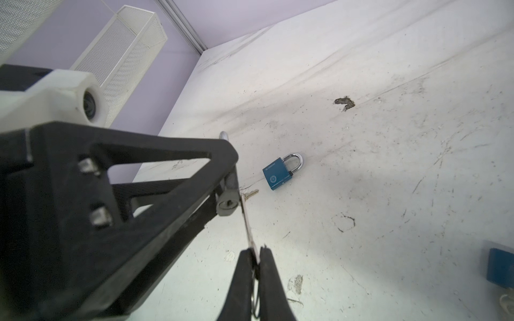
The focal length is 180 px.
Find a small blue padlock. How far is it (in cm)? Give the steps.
Position in the image: (277, 174)
Edge pixels: (277, 159), (290, 178)
Apparent size = sqrt((290 - 277)^2 + (178 - 159)^2) = 23 px
Real size ≈ 3.5 cm
Depth = focal length * real size / apparent size = 180 * 3.5 / 23 = 27.4 cm
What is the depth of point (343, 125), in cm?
26.6
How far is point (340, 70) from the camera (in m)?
0.31
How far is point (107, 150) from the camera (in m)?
0.08
